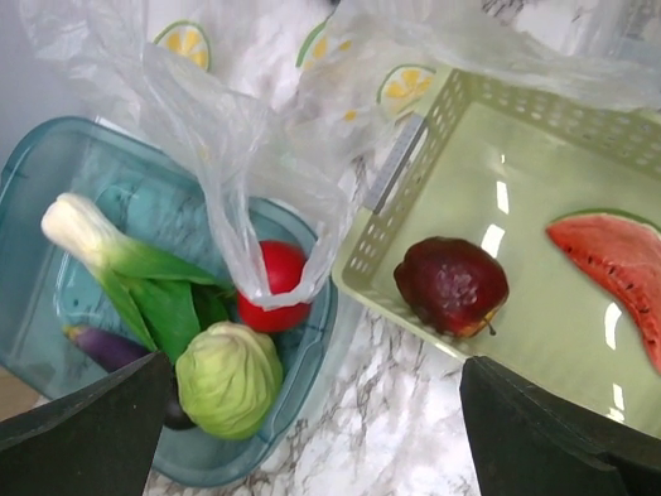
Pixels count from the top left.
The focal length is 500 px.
If a marble started at the cabbage and rolled straight toward the left edge of the photo, would it cross the photo's centre line?
No.
Suppose the watermelon wedge was accidentally set down in the tomato near (283, 280)'s spot. To return it, should it go right or left in this view?
Right.
Would nudging the cabbage a little to the right in the camera's view make the gap between the cabbage and the gripper larger or smaller?
Smaller.
If the robot collected items in top-down order as shown in the photo, which of the cabbage or the round apple would be collected earlier?
The round apple.
Which word, right or left, makes 'the watermelon wedge is not to the ___ of the gripper' false from the camera's view?
Right.
A cursor meant for the round apple was placed on the tomato near (283, 280) by mistake. Which direction, as seen in this photo, corrects it: left or right?
Right.
